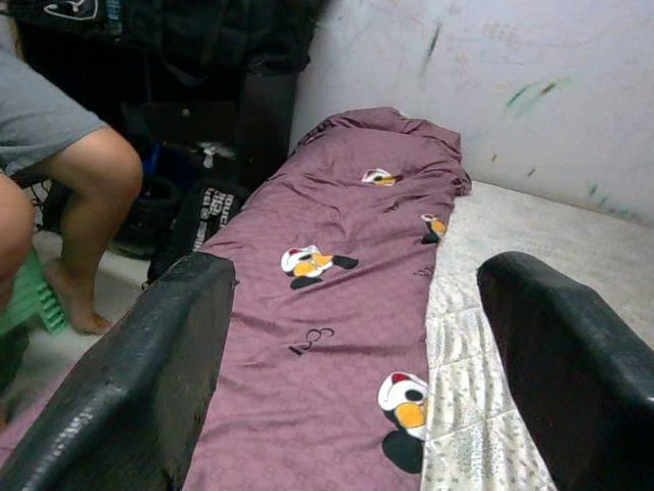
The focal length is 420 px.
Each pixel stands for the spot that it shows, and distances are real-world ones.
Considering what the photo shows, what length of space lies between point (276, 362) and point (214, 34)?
763 mm

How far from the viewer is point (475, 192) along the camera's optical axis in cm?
120.7

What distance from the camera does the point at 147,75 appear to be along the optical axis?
1.11 m

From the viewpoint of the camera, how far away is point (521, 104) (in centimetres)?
119.0

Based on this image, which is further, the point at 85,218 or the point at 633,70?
the point at 633,70

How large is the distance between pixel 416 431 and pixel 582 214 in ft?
3.26

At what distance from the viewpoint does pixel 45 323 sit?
1.00 metres

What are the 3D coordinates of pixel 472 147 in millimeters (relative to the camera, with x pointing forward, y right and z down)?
(1278, 445, -281)

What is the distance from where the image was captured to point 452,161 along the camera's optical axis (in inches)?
46.24

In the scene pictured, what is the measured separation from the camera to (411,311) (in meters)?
0.67

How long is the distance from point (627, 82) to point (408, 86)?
56.8cm

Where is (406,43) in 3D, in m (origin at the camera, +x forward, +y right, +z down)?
(1.208, 0.229, -0.567)

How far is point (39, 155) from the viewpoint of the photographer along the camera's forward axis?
2.380 ft

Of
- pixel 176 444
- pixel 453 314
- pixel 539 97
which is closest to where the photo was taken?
pixel 176 444

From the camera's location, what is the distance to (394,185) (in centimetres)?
106.0

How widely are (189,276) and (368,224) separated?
0.79 meters

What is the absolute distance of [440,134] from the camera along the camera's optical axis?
1234 mm

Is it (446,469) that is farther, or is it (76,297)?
(76,297)

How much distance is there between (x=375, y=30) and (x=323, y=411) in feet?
3.60

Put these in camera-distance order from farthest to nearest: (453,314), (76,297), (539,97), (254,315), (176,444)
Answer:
1. (539,97)
2. (76,297)
3. (453,314)
4. (254,315)
5. (176,444)

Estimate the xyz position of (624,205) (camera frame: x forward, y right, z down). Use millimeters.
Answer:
(1223, 873, -101)

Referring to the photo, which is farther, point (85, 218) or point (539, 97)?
point (539, 97)

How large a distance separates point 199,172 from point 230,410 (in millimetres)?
856
